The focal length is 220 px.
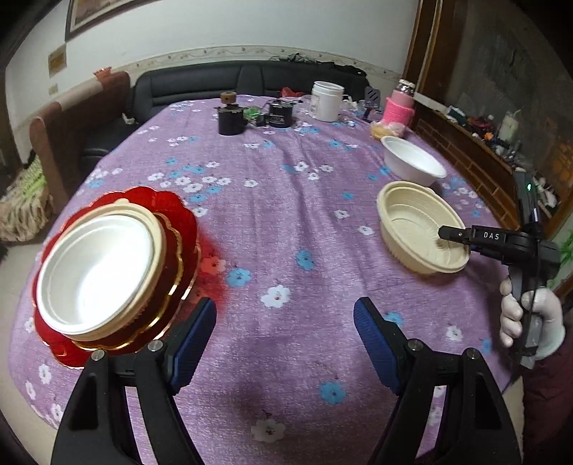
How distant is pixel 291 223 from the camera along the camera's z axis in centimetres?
25.7

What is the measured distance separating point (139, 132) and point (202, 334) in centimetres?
55.3

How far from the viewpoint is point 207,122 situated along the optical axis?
46.2 cm

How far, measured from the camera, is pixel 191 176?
0.305m

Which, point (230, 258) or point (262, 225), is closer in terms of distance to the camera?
point (230, 258)

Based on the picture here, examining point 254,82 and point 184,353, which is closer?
point 184,353

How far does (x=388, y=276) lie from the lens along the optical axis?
22.3cm

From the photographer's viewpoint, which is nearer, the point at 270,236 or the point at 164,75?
the point at 270,236

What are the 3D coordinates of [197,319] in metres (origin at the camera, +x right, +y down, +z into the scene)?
(-0.040, 0.036, 0.090)

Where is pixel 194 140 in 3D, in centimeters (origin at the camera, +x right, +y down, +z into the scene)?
(-18.6, -20.5, 38.9)

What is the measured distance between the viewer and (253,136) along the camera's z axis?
410mm

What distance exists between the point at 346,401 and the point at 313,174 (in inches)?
11.83

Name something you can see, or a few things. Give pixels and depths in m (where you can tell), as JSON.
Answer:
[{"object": "white bowl", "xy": [97, 272], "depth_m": 0.144}, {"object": "cream bowl", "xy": [158, 247], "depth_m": 0.153}, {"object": "wooden cabinet", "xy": [476, 157]}, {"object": "white jar", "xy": [326, 101], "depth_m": 0.487}, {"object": "pink bottle", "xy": [399, 107], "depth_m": 0.467}, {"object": "dark sofa", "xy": [215, 82], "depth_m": 1.138}]

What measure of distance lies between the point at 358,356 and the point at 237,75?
5.234 ft

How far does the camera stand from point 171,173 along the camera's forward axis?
30.7 centimetres

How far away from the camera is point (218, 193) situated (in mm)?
283

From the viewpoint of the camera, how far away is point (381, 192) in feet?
0.827

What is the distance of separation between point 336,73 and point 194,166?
1.488 metres
